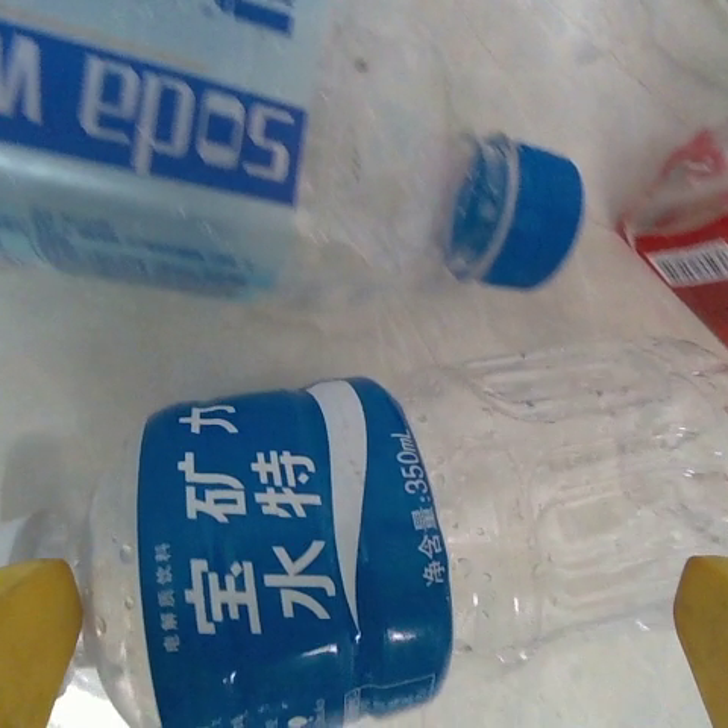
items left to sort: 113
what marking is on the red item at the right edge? a white barcode patch with black bars
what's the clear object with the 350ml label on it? bottle
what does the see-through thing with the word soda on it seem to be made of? it looks like it's made of clear plastic.
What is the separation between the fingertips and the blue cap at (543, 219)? Approximately 8.2 centimetres.
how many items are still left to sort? there are 113 items left to sort.
